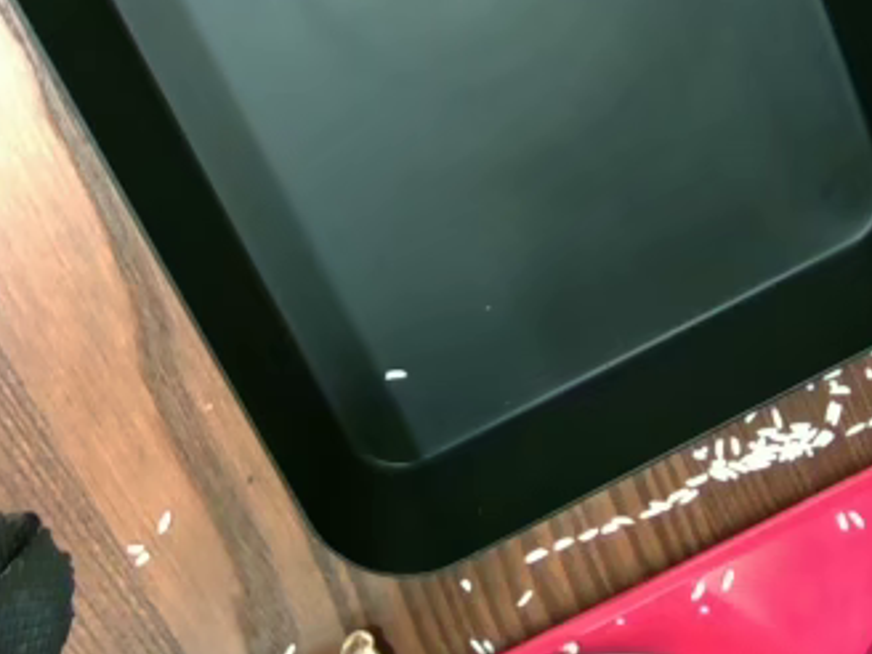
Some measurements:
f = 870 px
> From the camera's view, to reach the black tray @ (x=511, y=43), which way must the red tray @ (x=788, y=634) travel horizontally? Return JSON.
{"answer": "left"}
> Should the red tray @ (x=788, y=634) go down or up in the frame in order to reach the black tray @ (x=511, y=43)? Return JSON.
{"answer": "up"}
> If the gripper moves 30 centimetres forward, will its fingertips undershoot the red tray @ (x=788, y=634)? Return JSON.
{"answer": false}
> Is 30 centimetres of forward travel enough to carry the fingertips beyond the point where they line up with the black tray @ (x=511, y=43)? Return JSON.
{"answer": true}
